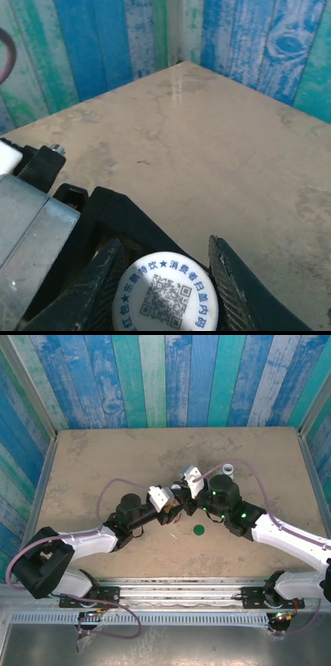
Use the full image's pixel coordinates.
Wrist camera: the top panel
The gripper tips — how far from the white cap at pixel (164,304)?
I'd put it at 22mm.
